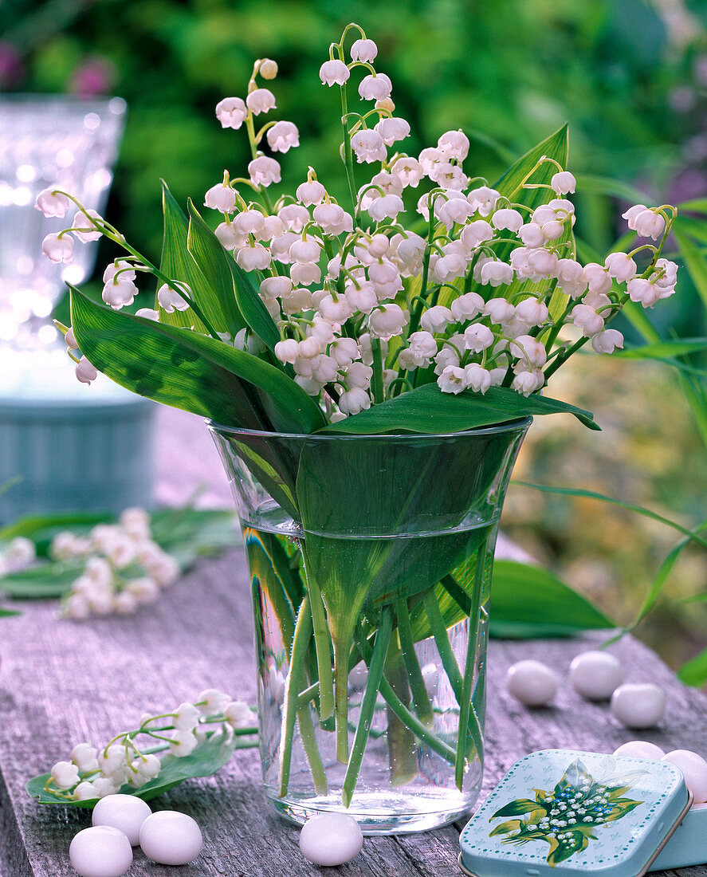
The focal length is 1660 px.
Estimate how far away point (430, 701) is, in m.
0.485
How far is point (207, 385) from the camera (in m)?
0.462
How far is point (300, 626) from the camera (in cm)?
48.2
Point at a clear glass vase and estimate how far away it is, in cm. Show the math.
Position in the image: (372, 615)
Endpoints: (368, 436), (375, 832)
Size in pixels = sqrt((375 - 368)^2 + (832 - 436)^2) = 396 px
Real size: about 11.5 cm
Distance from the camera = focal length * real size / size in pixels = 1660 * 11.5 / 396 = 48.2 cm
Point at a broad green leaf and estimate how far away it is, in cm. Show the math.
Position in the image: (453, 412)
Endpoints: (324, 430), (587, 412)
Size in pixels = sqrt((587 - 324)^2 + (430 - 412)^2) = 264 px
Real size: about 7.1 cm
Distance from the camera = focal length * real size / size in pixels = 1660 * 7.1 / 264 = 44.6 cm
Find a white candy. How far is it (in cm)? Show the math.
Position in the image: (331, 839)
Endpoints: (299, 843), (363, 835)
Size in pixels = sqrt((363 - 299)^2 + (843 - 835)^2) = 64 px
Real size: about 1.8 cm
Distance from the camera = focal length * real size / size in pixels = 1660 * 1.8 / 64 = 46.7 cm
